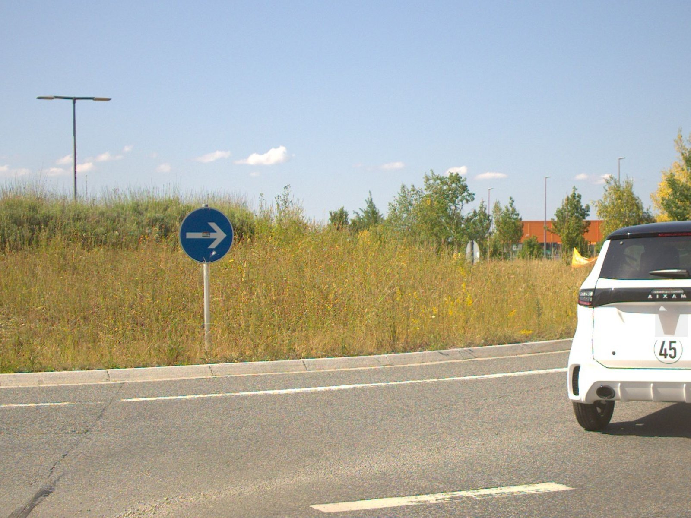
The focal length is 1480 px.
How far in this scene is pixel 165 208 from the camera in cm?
2300

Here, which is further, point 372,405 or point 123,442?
point 372,405

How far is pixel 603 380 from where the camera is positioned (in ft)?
32.0

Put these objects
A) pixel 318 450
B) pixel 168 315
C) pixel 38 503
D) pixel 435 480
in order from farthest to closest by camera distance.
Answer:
1. pixel 168 315
2. pixel 318 450
3. pixel 435 480
4. pixel 38 503

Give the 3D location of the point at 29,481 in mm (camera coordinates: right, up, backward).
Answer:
(-1847, -1290, -8647)

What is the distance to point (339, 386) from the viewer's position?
1349cm

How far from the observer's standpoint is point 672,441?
9.98 metres

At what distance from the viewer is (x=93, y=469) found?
8961 millimetres

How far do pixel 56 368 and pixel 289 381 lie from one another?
2303mm

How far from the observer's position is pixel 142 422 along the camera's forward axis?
1116cm

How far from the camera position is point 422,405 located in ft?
39.4

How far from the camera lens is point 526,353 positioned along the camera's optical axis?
16.5m

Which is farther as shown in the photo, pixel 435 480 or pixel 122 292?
pixel 122 292

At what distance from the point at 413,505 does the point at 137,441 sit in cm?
284

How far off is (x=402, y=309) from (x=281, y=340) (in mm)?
1481

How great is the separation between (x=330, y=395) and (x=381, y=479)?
4.10 meters

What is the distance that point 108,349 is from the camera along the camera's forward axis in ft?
48.0

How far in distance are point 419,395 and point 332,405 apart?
987 mm

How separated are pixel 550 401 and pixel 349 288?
27.4ft

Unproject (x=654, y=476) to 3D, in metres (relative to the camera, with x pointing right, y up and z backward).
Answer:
(1.80, -1.26, -8.64)

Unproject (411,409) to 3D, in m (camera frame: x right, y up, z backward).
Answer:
(0.52, -1.19, -11.77)

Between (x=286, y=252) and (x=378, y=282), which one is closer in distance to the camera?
(x=378, y=282)

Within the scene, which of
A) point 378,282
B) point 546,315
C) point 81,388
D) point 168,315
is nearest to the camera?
point 81,388
